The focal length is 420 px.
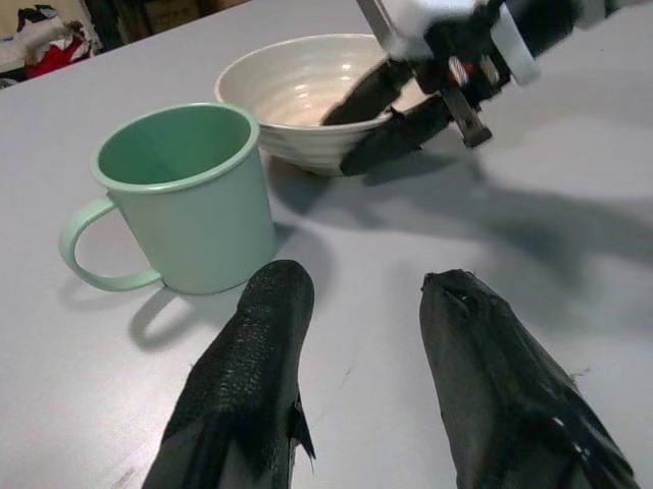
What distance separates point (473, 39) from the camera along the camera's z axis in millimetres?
177

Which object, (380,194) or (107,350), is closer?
(107,350)

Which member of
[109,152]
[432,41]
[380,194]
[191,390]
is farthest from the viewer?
[380,194]

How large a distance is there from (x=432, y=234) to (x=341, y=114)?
10.3 cm

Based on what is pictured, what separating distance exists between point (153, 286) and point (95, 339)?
0.139 ft

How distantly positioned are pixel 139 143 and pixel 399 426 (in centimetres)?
20.4

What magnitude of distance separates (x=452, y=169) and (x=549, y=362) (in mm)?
265

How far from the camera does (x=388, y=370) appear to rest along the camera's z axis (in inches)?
8.21

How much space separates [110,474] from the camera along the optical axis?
0.186 meters

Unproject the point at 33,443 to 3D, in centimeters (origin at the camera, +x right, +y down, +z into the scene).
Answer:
(-14.1, 9.4, 19.8)

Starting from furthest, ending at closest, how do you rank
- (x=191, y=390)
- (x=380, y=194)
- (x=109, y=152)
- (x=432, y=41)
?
1. (x=380, y=194)
2. (x=109, y=152)
3. (x=432, y=41)
4. (x=191, y=390)

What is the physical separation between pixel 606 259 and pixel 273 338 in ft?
0.808

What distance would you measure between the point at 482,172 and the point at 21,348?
316 mm

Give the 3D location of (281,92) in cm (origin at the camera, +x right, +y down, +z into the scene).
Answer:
(-4.1, -13.0, 34.9)

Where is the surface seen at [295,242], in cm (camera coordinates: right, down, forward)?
(-2.3, -0.2, 27.6)

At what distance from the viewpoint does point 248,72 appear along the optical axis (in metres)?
0.325

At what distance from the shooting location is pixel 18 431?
203 millimetres

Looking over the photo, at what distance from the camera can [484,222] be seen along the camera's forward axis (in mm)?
272

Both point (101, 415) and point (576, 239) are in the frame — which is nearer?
point (101, 415)

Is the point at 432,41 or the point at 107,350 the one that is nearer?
the point at 432,41

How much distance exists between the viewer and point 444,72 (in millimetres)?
203

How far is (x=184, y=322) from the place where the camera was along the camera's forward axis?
23.8 cm

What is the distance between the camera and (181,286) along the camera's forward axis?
0.239m
